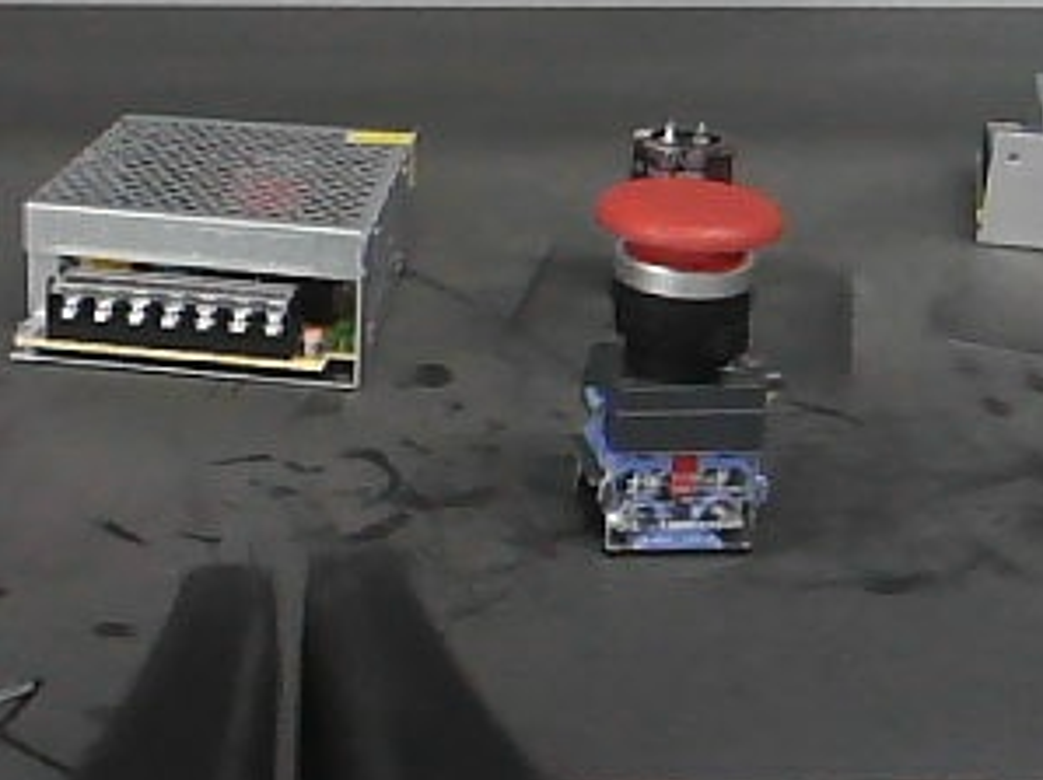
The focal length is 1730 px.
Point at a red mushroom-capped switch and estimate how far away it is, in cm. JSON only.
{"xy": [677, 222], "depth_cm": 35.5}
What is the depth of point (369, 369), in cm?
46.7
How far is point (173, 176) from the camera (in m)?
0.503
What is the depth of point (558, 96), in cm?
77.5
